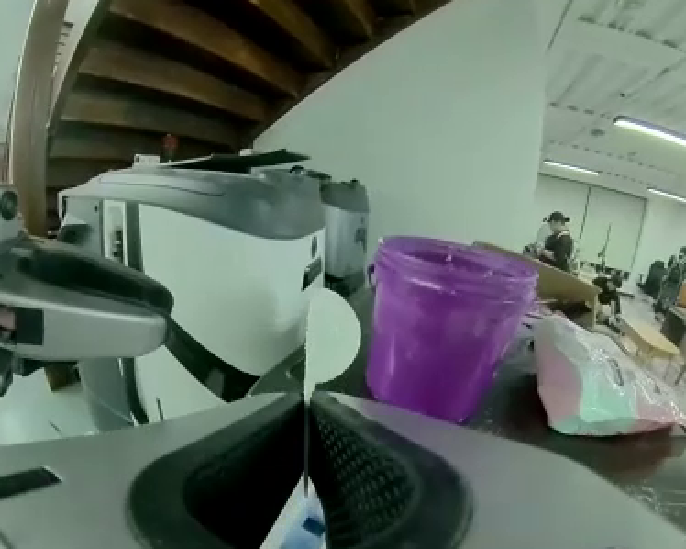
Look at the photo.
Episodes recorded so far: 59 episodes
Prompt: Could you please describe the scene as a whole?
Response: The scene is an indoor workspace viewed past the jaws of a gripper, with a purple bucket and a shiny pink and green package resting on a dark surface. A white and grey machine stands to the left beneath a wooden staircase. In the background on the right, a person in dark clothing and a cap is visible in a room lit by ceiling lights.

Prompt: What distance separates the bucket at <442, 322> from the camera?
Response: ~23.7 centimetres.

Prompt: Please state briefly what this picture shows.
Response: The picture shows a robotic gripper in the foreground facing a dark surface that holds a purple bucket and a shiny plastic package, with a large white and grey machine to the left.

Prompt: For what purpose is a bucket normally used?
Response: A bucket is normally used for holding and carrying liquids or loose items.

Prompt: The spot at <131, 156> is how far from the bucket at <442, 322>?
Response: ~181.4 centimetres.

Prompt: What's the range from the camera to the spot at <221, 333>?
Response: ~49.1 centimetres.

Prompt: What's the z-distance of the spot at <92, 213> from the camera?
Response: ~44.8 centimetres.

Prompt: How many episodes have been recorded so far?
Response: So far, 59 episodes have been recorded.

